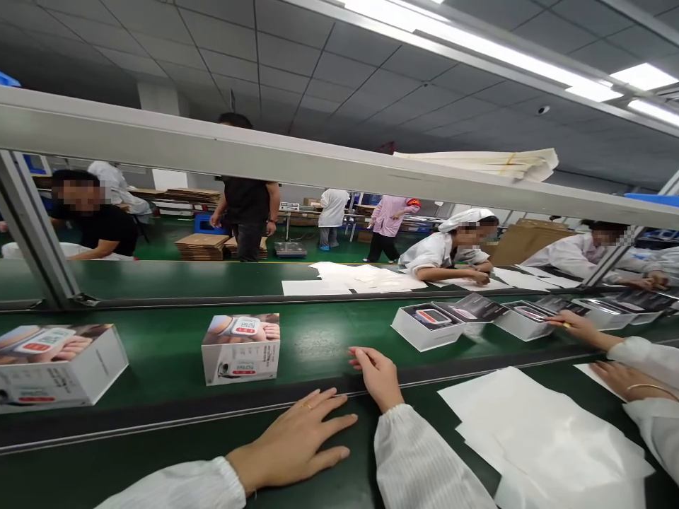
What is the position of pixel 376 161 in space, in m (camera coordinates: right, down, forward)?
(0.042, -0.142, 0.260)

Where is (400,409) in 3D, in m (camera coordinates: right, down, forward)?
(0.092, 0.311, 0.337)

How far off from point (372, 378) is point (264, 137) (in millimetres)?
482

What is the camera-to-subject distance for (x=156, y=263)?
1.724 metres

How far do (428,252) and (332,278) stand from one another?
53.5 centimetres

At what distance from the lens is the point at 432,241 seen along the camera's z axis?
118.0 cm

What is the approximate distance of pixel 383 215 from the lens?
3.047 meters

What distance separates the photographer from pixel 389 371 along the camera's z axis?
15.65 inches

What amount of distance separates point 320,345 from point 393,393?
8.40 inches

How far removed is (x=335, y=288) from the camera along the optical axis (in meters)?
0.812

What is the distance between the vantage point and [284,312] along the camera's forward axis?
2.232ft

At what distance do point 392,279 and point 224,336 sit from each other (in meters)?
0.749

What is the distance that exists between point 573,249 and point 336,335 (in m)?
1.923

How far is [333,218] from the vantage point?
340.2 cm

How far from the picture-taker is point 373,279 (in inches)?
37.30

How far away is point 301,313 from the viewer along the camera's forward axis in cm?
68.2

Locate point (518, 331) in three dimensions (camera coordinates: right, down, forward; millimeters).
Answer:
(537, 308, 681)
